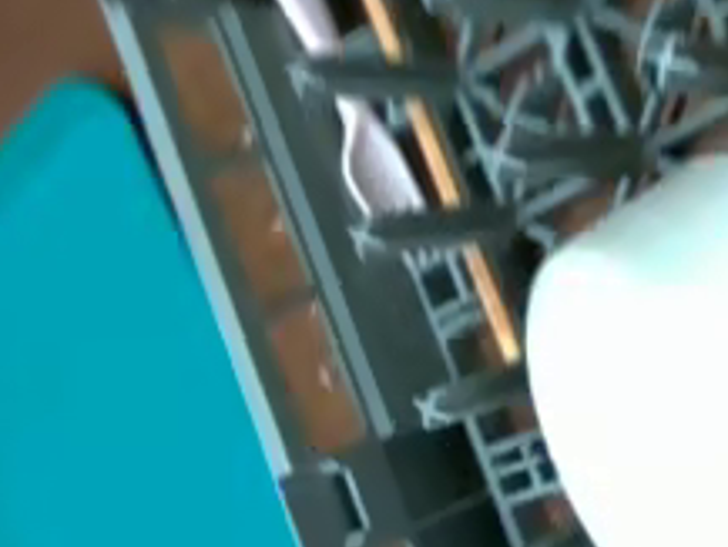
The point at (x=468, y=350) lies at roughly 16 in from the camera.
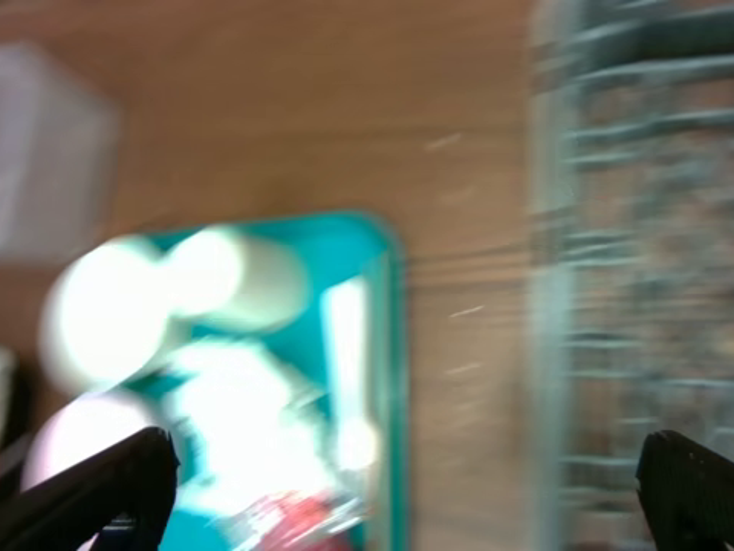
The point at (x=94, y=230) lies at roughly 20 in from the camera.
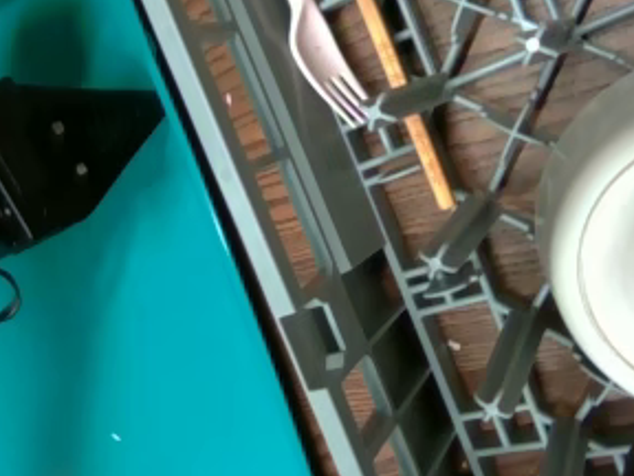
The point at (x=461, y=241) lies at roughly 10 in from the camera.
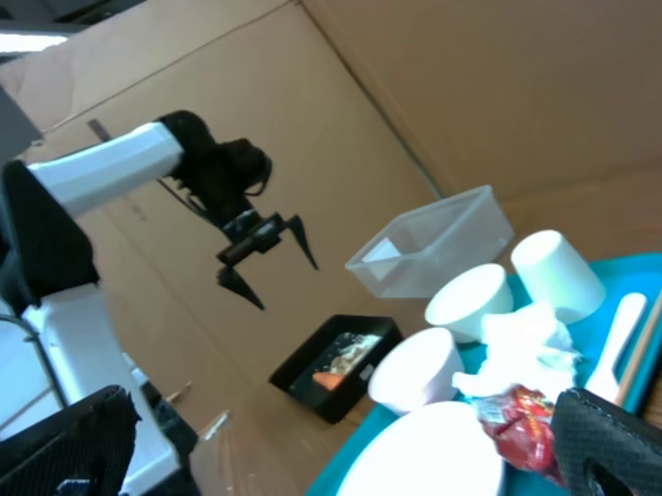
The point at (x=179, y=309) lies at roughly 38 in from the camera.
